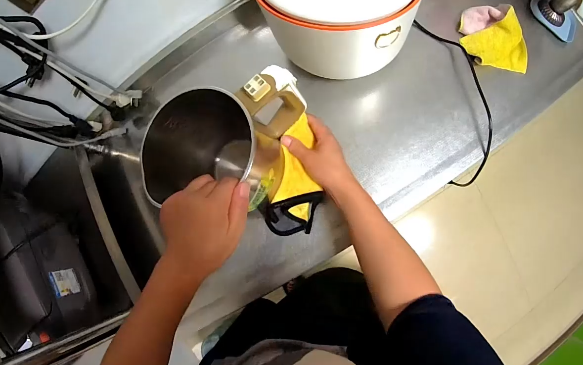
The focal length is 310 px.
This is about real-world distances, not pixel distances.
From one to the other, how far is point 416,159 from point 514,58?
1.114 ft

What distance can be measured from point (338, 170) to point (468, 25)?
0.45 m

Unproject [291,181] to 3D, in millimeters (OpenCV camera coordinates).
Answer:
(1, -2, 467)

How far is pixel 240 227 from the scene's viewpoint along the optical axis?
0.31 m

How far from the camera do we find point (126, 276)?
506 millimetres

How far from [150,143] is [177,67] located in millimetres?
275

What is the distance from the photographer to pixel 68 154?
1.698 feet

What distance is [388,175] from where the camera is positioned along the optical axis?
0.53 m

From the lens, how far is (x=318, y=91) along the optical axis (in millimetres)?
573

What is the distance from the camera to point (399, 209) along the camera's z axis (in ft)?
1.70

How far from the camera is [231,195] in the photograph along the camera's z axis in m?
0.31

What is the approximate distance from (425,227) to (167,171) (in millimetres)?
1091

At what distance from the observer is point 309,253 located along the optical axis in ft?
1.74

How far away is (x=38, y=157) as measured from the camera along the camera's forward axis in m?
0.55

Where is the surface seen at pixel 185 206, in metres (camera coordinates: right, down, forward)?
(-0.106, 0.023, 0.290)

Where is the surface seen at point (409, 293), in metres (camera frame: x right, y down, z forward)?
(0.139, 0.131, 0.325)
